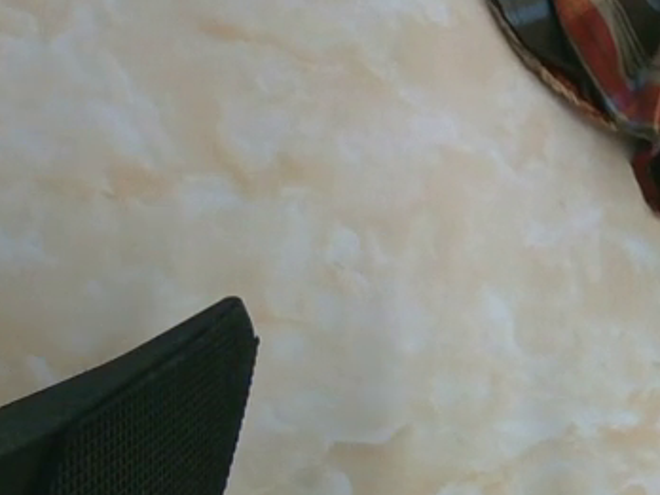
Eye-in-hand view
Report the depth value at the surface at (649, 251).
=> 35.7 centimeters.
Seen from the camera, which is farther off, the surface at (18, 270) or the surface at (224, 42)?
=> The surface at (224, 42).
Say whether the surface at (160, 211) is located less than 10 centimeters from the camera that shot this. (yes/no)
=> No.
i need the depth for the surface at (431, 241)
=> 31.3 centimeters.
